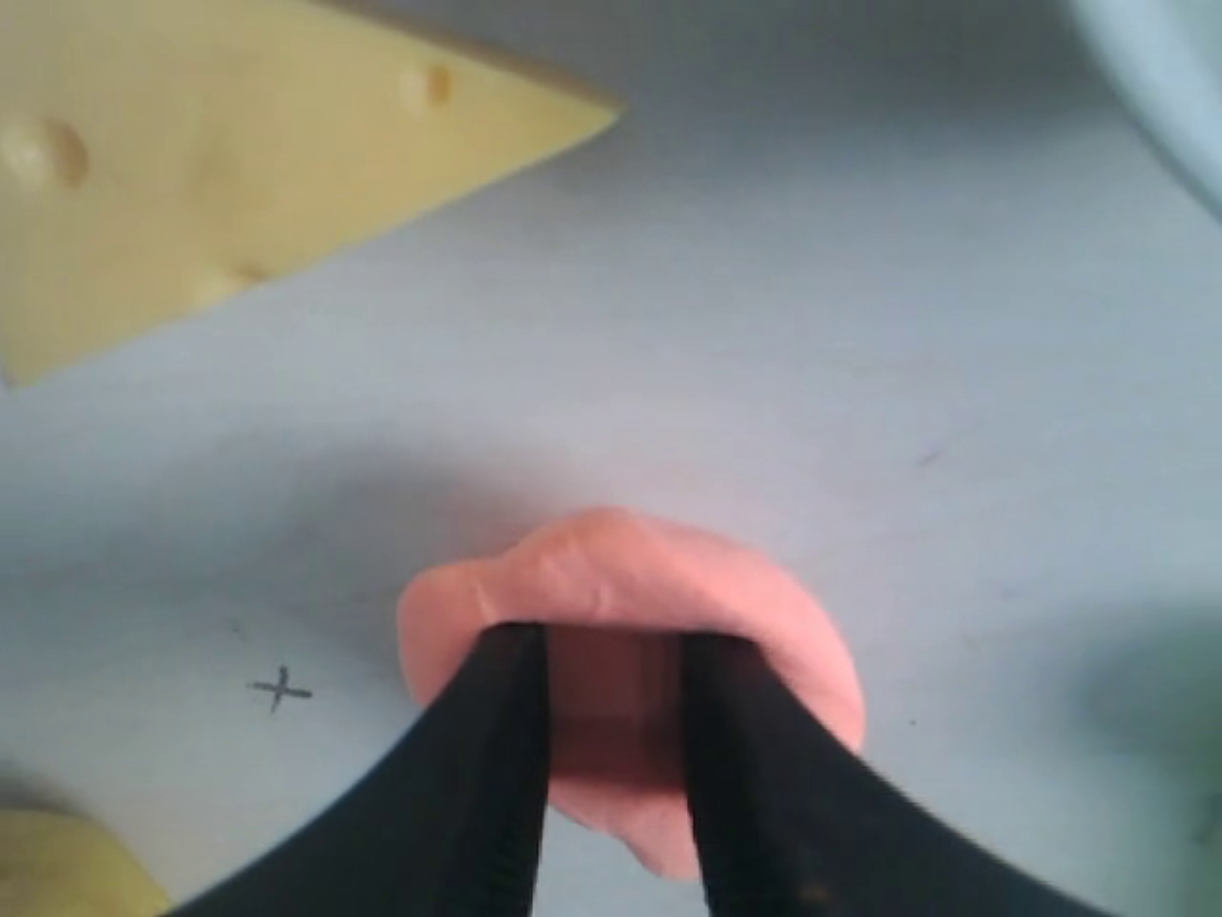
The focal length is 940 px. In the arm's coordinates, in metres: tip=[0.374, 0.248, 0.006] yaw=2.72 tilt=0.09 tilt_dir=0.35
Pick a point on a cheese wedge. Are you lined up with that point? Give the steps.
Cheese wedge: at (197, 148)
Spot straight below the gripper: (619, 687)
Gap right in the image ≈ -0.044 m
Gap up in the image ≈ 0.065 m
Image right, in the arm's axes = (cos(yaw), sin(yaw)) = (cos(2.72), sin(2.72)) = (-0.912, 0.409)
Image up, in the arm's axes = (-sin(yaw), cos(yaw)) = (-0.409, -0.912)
Move = gap right × image right + gap up × image up = -0.044 × (-0.912, 0.409) + 0.065 × (-0.409, -0.912) = (0.014, -0.077) m
New position = tip + move = (0.374, 0.248) + (0.014, -0.077) = (0.388, 0.171) m
Length of the move = √(0.014² + (-0.077)²) = 0.078 m
Lined up (within 0.02 m)? 0.078 ≥ 0.02, so no
